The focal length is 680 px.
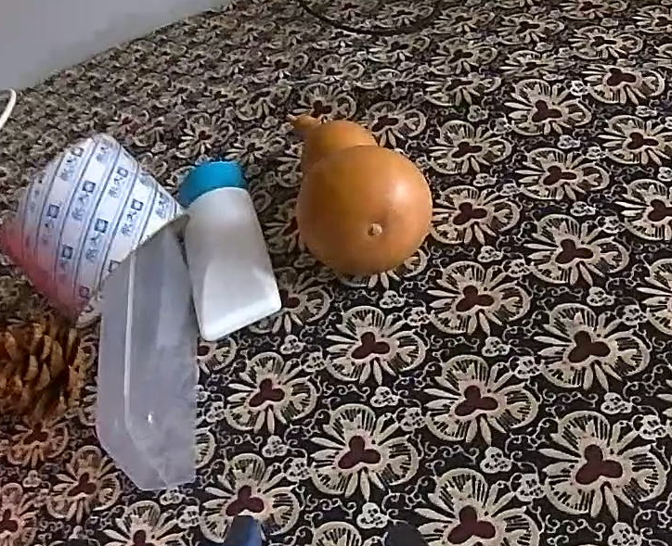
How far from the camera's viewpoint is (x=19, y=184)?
0.525 m

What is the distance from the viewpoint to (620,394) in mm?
234

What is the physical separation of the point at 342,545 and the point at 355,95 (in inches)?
10.70

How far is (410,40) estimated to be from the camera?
0.449 metres

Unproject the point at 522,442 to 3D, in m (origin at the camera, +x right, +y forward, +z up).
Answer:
(0.066, 0.234, -0.059)

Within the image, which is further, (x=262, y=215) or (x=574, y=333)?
(x=262, y=215)

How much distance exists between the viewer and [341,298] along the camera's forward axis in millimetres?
313

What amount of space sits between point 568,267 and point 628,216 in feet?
0.129

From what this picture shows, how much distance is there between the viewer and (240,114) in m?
0.452

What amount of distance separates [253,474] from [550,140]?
0.709ft

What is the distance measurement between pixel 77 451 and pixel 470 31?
346 mm

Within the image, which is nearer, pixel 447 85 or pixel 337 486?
pixel 337 486

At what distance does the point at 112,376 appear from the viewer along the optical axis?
0.271m

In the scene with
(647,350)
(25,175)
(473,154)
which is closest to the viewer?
(647,350)

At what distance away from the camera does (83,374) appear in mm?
334

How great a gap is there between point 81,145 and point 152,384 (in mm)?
119

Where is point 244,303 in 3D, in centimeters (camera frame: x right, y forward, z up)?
(-4.1, 30.9, -1.3)

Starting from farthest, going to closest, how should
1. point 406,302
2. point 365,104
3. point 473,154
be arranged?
1. point 365,104
2. point 473,154
3. point 406,302

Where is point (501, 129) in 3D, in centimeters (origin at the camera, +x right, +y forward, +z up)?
(8.6, 35.5, 7.7)

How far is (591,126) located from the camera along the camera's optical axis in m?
0.334

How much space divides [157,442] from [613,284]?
0.196m

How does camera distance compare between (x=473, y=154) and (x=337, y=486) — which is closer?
(x=337, y=486)

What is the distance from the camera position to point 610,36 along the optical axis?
1.253ft
